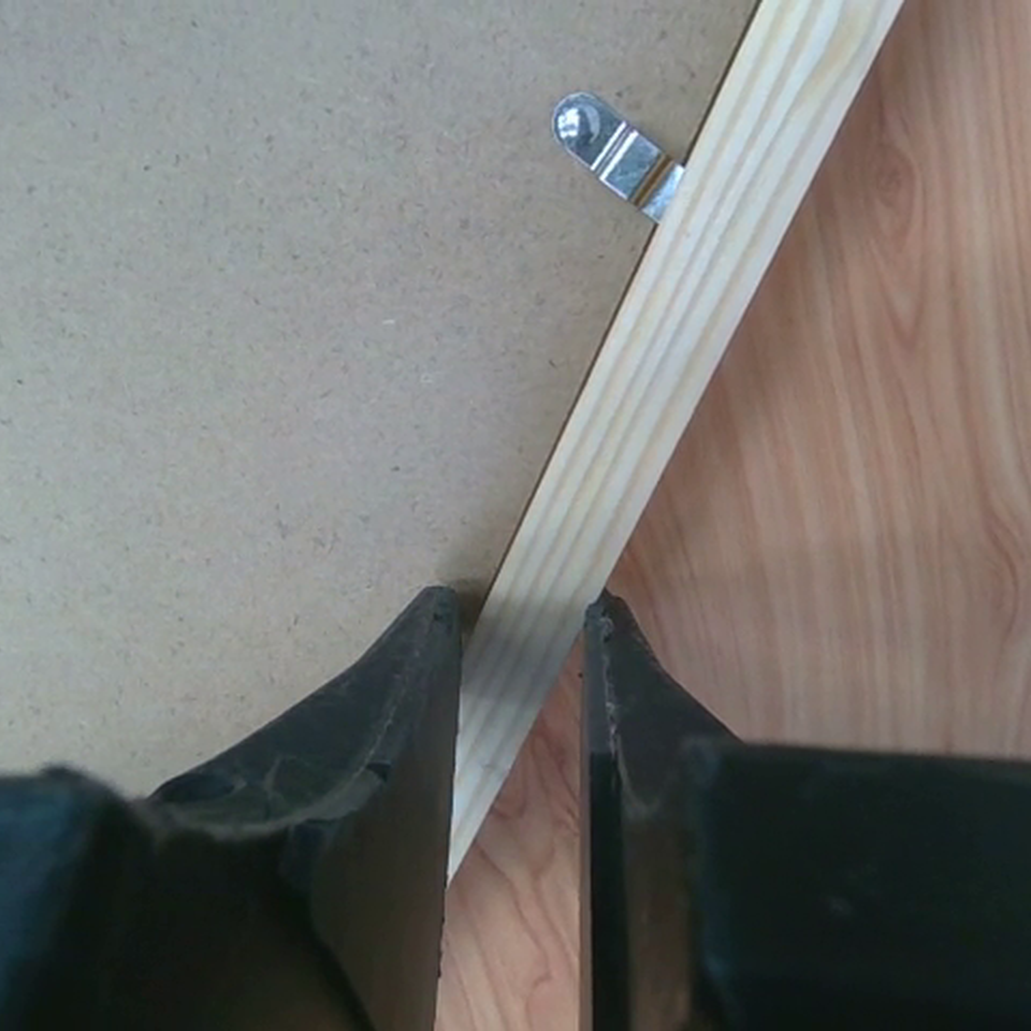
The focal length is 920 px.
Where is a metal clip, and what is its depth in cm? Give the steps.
Pixel: (639, 172)
Opposite edges: (559, 106), (670, 198)
Span in the image = √((670 − 559)² + (198 − 106)²) = 144 px
Physical span ≈ 1.9 cm
Depth = focal length × physical span ÷ span in the image = 920 × 1.9 ÷ 144 = 12.1 cm
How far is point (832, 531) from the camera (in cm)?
14.3
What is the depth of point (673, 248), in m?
0.120
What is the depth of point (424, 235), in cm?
13.1
